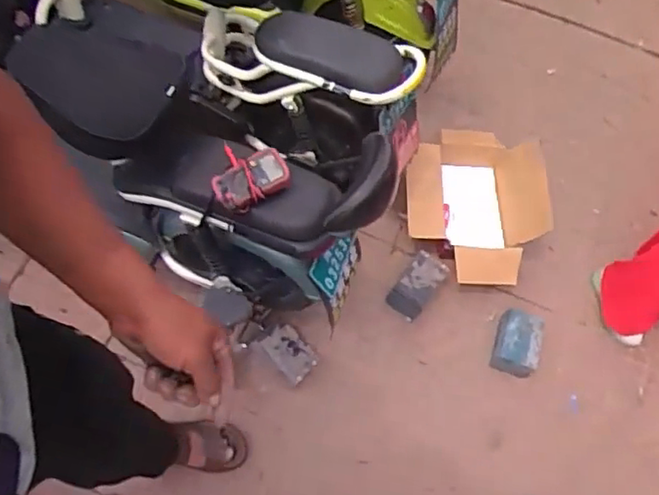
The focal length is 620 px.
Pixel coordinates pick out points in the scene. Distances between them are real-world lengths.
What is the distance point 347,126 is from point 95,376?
862mm

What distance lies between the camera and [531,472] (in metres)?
1.62

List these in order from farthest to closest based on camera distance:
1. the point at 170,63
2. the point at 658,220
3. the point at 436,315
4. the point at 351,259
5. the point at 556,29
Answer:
the point at 556,29 → the point at 658,220 → the point at 436,315 → the point at 351,259 → the point at 170,63

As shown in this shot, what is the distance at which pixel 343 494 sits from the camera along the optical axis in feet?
4.91

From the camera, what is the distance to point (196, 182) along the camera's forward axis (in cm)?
113.4

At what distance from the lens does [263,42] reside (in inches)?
53.61

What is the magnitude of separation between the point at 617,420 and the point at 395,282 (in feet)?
2.34

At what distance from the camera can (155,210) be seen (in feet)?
4.40

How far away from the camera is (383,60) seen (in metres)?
1.35

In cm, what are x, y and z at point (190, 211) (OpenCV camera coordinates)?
(-26.2, -6.8, 116.4)

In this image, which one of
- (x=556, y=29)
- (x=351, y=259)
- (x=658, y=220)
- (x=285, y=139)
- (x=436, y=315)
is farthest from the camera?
(x=556, y=29)

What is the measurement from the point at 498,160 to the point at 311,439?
983mm

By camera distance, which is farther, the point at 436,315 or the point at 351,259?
the point at 436,315

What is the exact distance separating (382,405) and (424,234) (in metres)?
0.49

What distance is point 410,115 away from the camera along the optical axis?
1.50 meters

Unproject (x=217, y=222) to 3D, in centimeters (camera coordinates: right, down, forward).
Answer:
(-21.1, -4.8, 116.7)

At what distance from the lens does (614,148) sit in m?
2.10

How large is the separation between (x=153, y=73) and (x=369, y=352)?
96.3cm

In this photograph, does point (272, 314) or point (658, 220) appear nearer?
point (272, 314)

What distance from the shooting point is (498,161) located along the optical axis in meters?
1.87

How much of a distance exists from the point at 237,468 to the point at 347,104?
0.90 metres

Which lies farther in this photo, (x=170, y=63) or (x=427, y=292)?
(x=427, y=292)

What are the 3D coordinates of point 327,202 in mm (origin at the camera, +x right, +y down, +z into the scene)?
(-3, -78, 1077)
